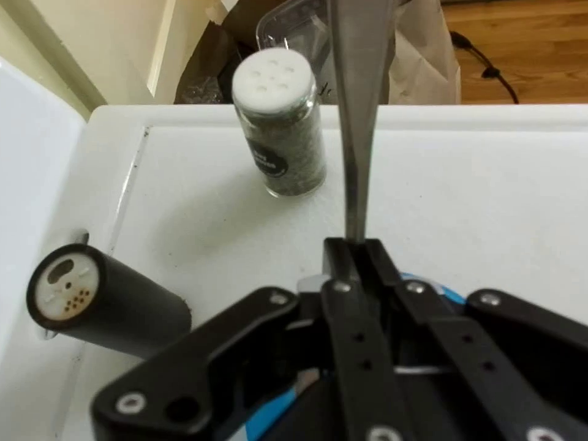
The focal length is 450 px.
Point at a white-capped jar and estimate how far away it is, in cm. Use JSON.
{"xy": [296, 155], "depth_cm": 24.4}
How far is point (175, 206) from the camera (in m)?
0.303
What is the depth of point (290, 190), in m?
0.278
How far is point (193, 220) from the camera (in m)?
0.297
